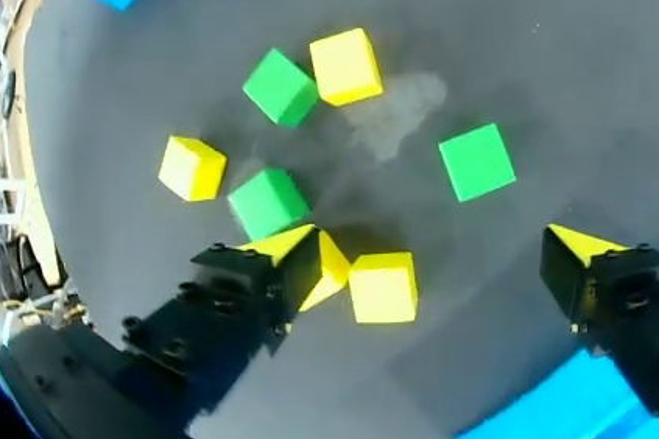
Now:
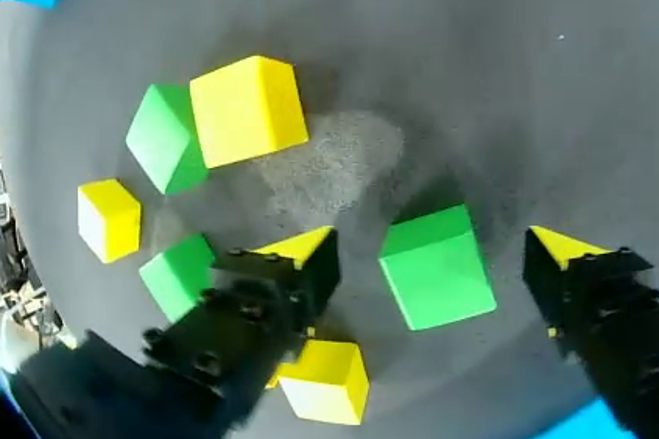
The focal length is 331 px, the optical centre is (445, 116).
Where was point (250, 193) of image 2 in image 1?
[335, 132]
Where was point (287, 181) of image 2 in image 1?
[366, 121]
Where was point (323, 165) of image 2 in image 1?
[392, 109]
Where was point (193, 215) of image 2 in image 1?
[280, 159]
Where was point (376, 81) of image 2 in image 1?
[427, 54]
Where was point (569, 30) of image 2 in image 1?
[542, 21]
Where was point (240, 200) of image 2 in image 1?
[325, 137]
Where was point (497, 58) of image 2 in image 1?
[500, 39]
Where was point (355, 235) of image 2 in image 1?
[414, 155]
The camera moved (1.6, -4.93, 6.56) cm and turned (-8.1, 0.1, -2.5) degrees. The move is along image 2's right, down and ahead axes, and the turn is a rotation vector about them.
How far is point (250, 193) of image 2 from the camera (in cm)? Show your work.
Same point in image 1: (335, 132)
Lens distortion: too large to triangulate
Estimated depth ≈ 11.3 cm
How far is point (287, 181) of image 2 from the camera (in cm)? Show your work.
Same point in image 1: (366, 121)
Lens distortion: too large to triangulate
Estimated depth ≈ 11.3 cm
